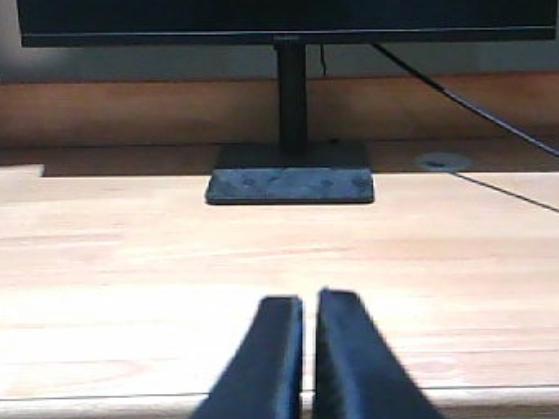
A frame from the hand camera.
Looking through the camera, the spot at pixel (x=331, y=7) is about 79.6 centimeters away.
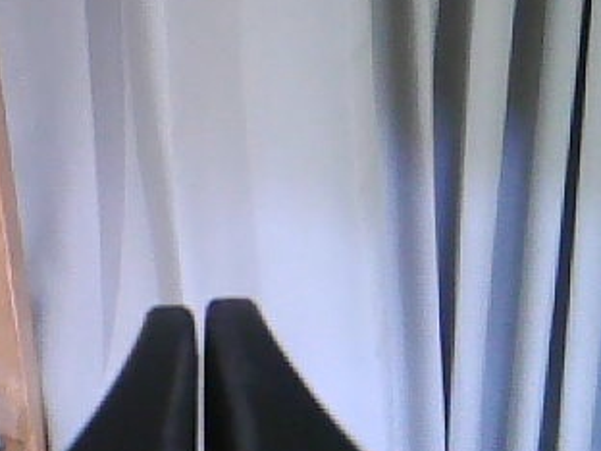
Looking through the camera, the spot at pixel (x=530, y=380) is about 132.3 centimeters away.
